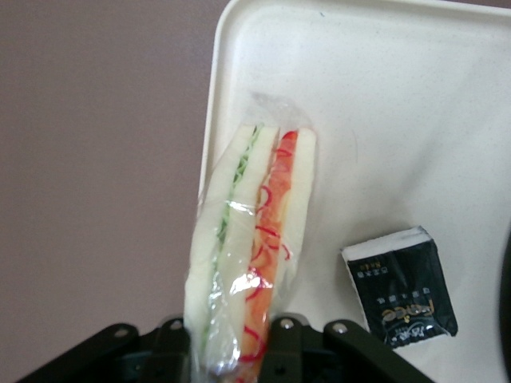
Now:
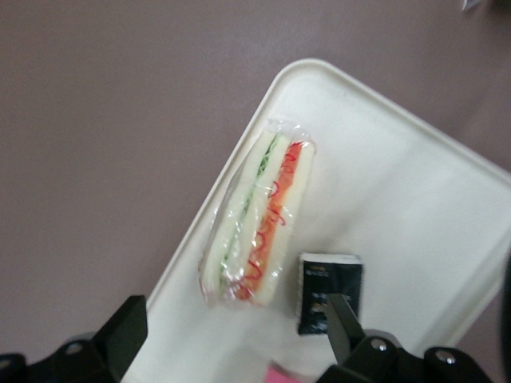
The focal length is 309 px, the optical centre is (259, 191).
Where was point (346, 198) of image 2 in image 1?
[377, 156]
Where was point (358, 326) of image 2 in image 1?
on the gripper
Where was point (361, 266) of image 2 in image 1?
[430, 243]
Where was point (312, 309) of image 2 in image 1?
[383, 320]
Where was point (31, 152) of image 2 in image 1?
out of view
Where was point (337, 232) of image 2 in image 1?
[380, 205]
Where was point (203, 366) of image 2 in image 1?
out of view
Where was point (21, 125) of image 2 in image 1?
out of view
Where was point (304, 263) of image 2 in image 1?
[350, 264]
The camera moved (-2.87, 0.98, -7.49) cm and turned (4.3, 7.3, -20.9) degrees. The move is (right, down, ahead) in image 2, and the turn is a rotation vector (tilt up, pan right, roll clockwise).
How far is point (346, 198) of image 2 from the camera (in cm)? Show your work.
Same point in image 1: (377, 156)
Lens distortion: small
Corrected for the turn = (377, 156) rotated by (-4.3, -7.3, 20.9) degrees = (335, 215)
Disparity in y = 215 - 198 = 17 px
Pixels from centre = 215 - 191 = 24 px
Depth = (focal length * move down - pixels from centre * move ahead) / disparity = (309 * 0.98 - 24 * (-7.49)) / 17 = (302.82 - (-179.76)) / 17 = 482.58 / 17 = 28.4 cm
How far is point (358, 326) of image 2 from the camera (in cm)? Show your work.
Same point in image 1: it moves with the camera, so can't triangulate
Depth: about 10.9 cm
